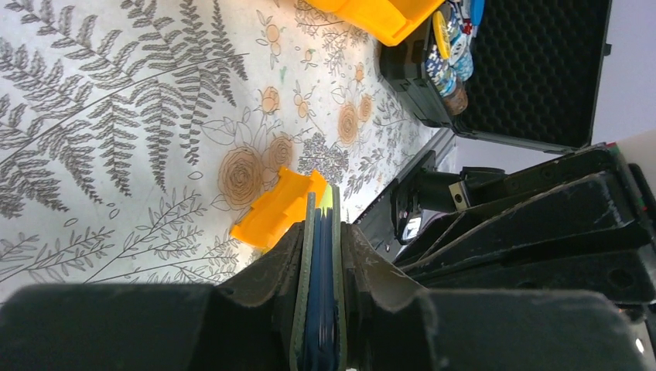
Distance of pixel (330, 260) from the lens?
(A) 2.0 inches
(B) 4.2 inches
(B)

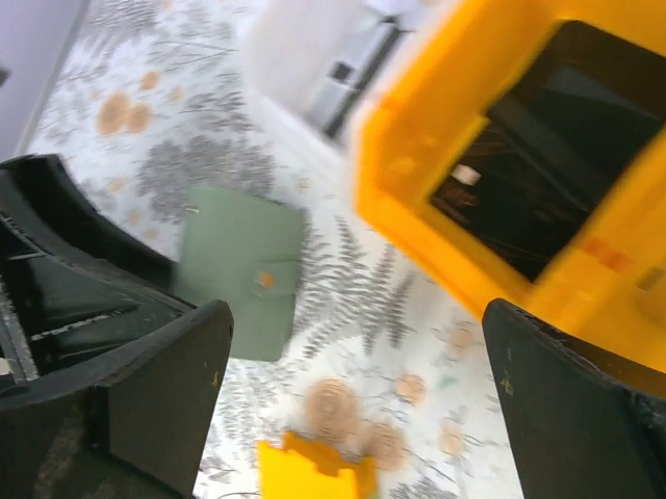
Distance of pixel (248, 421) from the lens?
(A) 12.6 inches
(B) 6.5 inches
(A)

